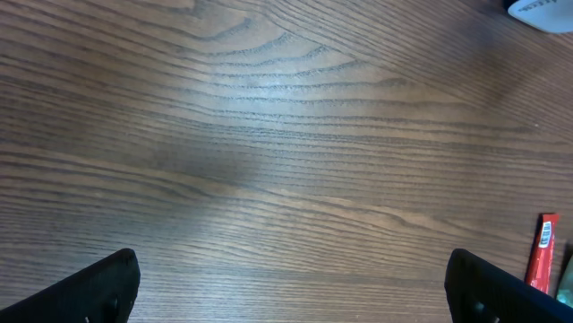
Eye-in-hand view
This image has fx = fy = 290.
Q: Tell me which way, left or right, the TCP should go for the thin red packet.
A: I'd say right.
Q: How far back from the lens is the thin red packet?
A: About 0.373 metres from the camera.
